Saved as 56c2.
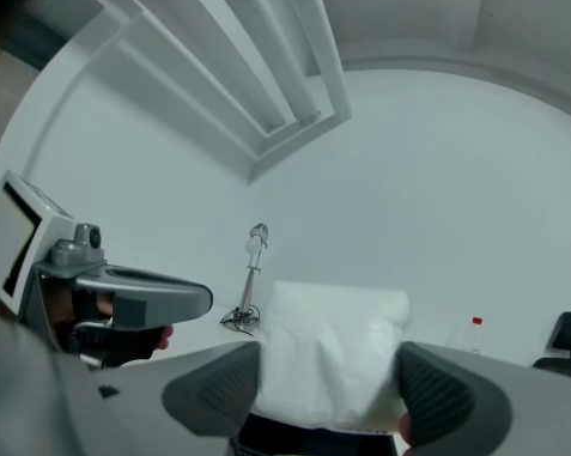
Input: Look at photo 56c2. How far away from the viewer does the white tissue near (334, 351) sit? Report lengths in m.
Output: 0.074 m
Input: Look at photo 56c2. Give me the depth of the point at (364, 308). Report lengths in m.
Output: 0.083 m
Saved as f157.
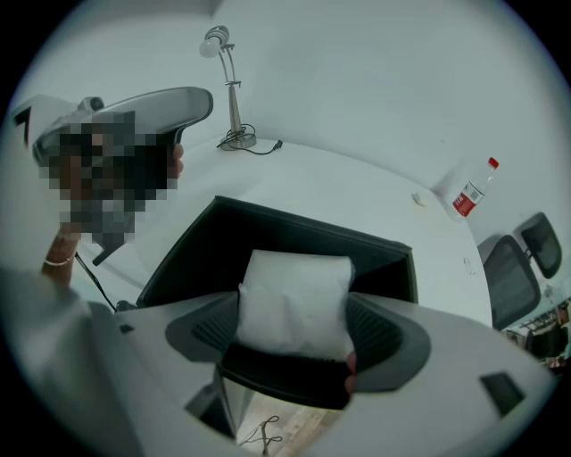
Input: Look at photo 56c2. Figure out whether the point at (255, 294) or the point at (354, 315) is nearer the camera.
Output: the point at (354, 315)
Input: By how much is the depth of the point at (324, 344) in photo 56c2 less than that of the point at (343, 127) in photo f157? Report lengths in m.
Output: 0.312 m
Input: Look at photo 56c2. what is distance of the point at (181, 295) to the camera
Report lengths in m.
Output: 0.124 m
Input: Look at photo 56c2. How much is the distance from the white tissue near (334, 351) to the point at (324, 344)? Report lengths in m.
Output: 0.006 m
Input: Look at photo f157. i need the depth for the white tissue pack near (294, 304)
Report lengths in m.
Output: 0.082 m
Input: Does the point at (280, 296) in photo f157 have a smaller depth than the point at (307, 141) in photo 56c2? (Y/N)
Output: Y
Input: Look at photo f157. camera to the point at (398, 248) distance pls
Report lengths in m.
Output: 0.101 m
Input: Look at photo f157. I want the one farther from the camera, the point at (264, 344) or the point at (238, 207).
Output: the point at (238, 207)
